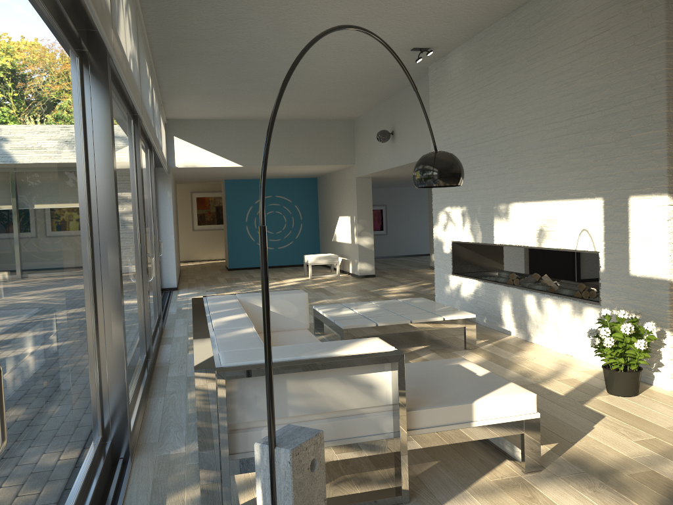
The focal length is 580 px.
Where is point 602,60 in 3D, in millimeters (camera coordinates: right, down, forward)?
(1949, -1350, 4273)

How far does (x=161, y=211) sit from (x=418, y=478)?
8.60m

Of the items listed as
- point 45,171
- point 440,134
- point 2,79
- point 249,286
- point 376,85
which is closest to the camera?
point 2,79

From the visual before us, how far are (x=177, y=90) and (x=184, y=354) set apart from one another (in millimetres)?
4221

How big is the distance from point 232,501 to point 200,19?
4.25m

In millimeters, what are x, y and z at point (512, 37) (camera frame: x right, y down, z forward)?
(1632, -1928, 5408)

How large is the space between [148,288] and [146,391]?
0.95 meters

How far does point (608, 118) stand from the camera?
4232mm

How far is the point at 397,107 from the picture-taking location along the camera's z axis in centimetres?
887

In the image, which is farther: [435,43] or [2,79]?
[435,43]

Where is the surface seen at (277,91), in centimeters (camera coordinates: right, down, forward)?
(-85, -221, 837)

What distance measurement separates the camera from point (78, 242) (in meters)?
2.64

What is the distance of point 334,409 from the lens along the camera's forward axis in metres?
2.46

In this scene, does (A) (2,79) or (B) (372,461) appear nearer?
(A) (2,79)

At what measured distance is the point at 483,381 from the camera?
9.63 ft

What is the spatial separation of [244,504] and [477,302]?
431cm

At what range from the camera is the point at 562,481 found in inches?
103

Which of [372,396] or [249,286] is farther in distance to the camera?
[249,286]

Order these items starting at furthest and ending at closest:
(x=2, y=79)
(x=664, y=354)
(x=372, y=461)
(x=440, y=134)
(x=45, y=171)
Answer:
(x=440, y=134), (x=664, y=354), (x=372, y=461), (x=45, y=171), (x=2, y=79)

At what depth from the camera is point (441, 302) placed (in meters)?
7.23

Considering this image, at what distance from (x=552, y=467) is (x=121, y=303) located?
7.46ft

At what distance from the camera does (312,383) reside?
243 cm

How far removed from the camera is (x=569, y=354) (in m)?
4.82
